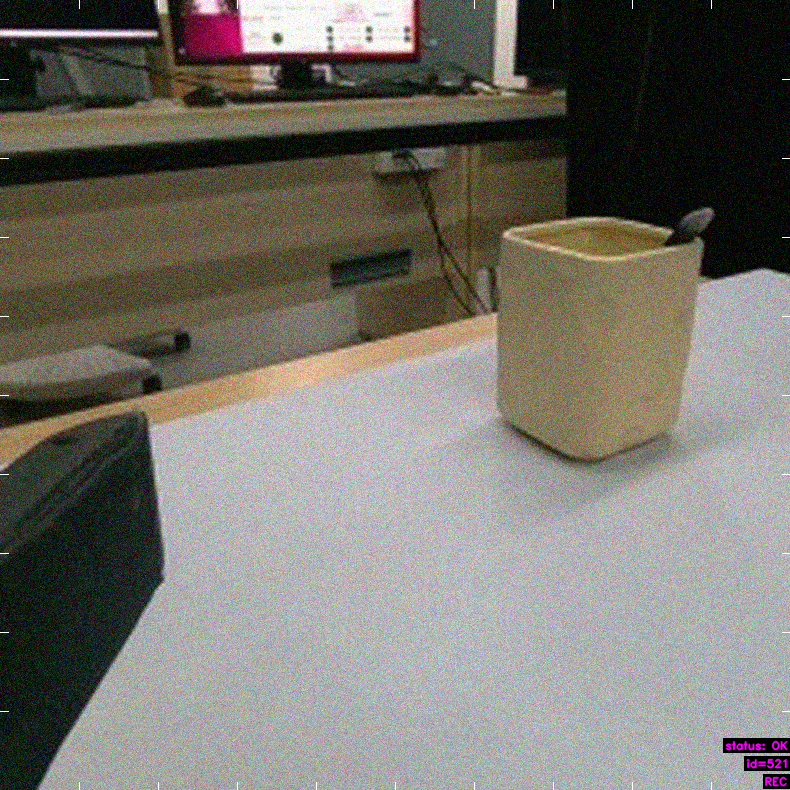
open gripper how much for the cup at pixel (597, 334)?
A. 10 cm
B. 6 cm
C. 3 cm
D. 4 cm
A
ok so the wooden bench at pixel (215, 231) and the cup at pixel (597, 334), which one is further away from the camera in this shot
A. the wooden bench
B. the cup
A
